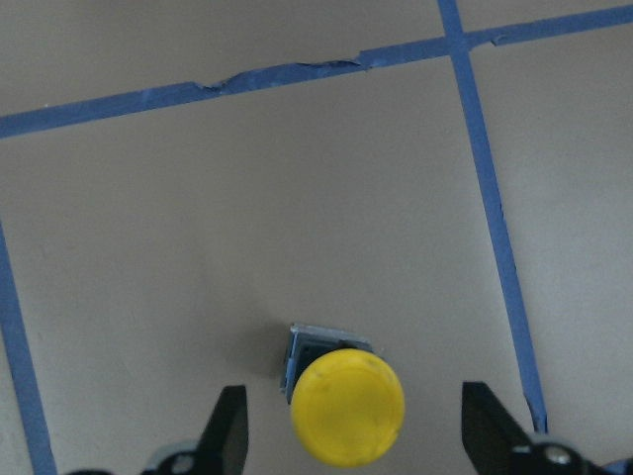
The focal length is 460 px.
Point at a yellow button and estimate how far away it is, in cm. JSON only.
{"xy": [348, 396], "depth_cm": 15.0}
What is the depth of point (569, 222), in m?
0.243
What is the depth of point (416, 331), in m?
0.233
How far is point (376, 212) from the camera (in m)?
0.231
